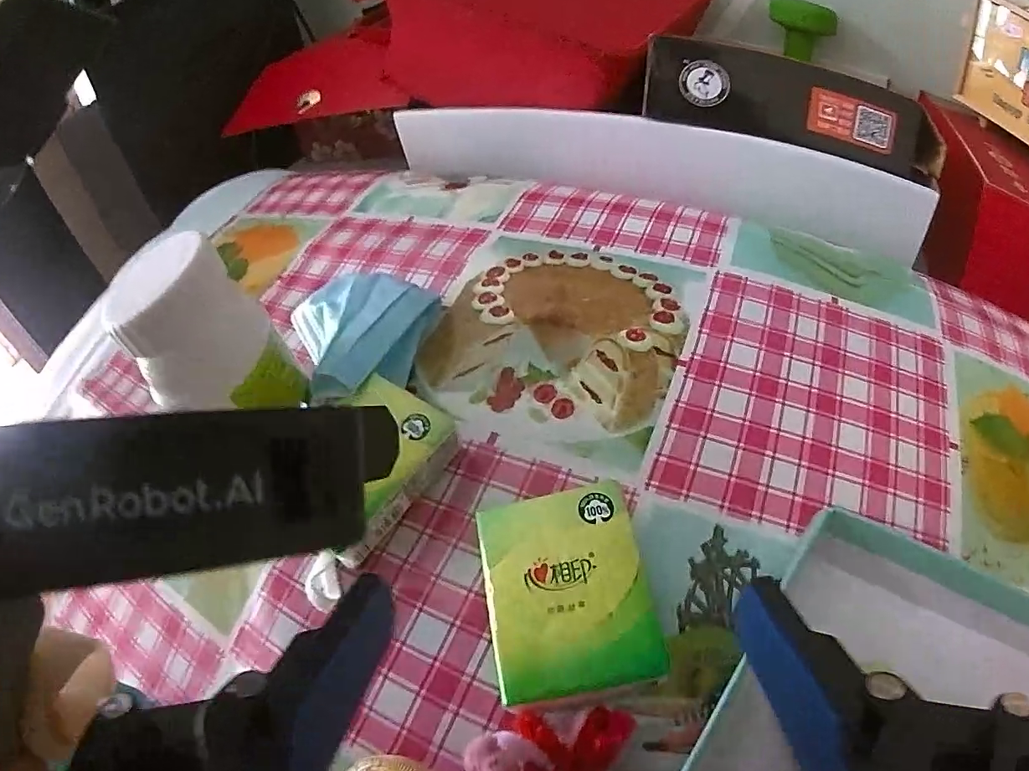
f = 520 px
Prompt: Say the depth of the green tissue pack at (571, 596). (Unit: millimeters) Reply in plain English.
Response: Seen from the camera, the green tissue pack at (571, 596) lies at a depth of 139 mm.

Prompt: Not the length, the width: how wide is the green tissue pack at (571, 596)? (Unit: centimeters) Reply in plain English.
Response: The true width of the green tissue pack at (571, 596) is 4.6 cm.

